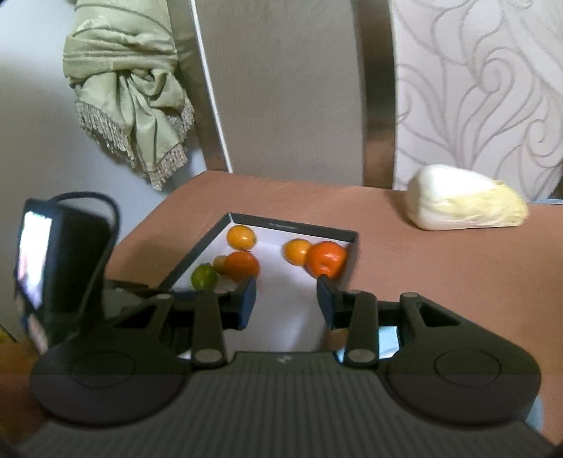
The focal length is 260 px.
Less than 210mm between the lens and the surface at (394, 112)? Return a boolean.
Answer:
false
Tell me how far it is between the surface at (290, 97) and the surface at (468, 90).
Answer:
approximately 324mm
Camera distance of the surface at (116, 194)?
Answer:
approximately 530mm
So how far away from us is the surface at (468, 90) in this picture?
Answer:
approximately 335mm
